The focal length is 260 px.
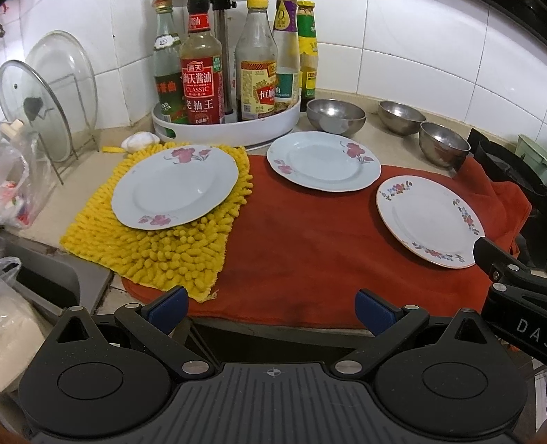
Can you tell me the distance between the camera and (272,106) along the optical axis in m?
0.40

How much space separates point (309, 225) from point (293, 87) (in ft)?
0.90

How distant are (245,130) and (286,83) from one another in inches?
4.77

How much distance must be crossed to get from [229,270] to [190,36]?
1.071 feet

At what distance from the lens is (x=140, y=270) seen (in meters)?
0.23

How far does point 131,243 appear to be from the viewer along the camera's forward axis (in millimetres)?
261

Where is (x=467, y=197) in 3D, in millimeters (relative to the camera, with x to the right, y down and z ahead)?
(322, -44, 341)

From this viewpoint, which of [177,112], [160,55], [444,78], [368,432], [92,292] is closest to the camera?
[368,432]

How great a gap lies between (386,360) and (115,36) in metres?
0.55

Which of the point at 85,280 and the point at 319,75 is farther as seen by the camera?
the point at 319,75

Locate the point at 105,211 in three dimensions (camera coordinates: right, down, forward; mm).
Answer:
(-227, -16, 299)

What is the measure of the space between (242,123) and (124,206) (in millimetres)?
214

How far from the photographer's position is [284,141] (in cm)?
42.5

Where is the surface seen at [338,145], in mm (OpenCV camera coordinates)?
(112, -134, 432)

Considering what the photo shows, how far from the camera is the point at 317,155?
1.350ft

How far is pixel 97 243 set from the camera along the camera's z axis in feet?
0.85

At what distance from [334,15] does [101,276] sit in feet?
2.20

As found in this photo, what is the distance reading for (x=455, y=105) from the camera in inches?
20.74

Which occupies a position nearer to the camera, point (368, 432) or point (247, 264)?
point (368, 432)

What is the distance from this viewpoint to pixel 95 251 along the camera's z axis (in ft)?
0.82

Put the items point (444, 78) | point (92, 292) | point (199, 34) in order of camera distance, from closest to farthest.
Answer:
point (92, 292), point (199, 34), point (444, 78)

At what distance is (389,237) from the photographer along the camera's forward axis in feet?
0.95

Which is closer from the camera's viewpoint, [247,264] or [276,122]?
[247,264]
